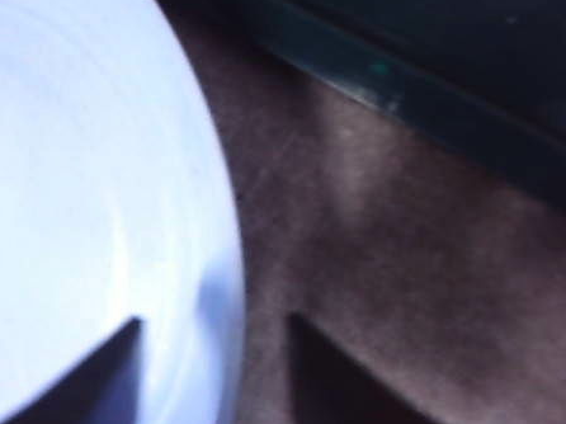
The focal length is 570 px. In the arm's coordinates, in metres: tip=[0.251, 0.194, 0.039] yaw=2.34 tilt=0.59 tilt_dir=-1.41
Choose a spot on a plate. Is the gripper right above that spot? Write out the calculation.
Plate: at (14, 187)
Spot straight below the gripper: (217, 332)
Offset right in the image ≈ -0.054 m
Offset up in the image ≈ 0.030 m
Image right, in the arm's axes = (cos(yaw), sin(yaw)) = (cos(2.34), sin(2.34)) = (-0.696, 0.718)
Image up, in the arm's axes = (-sin(yaw), cos(yaw)) = (-0.718, -0.696)
Move = offset right * image right + offset up * image up = -0.054 * (-0.696, 0.718) + 0.030 * (-0.718, -0.696) = (0.016, -0.060) m
Goal = tip + move = (0.251, 0.194) + (0.016, -0.060) = (0.267, 0.134) m
Distance to move = sqrt(0.016^2 + (-0.060)^2) = 0.062 m
Lined up (within 0.02 m)? 0.062 >= 0.02, so no
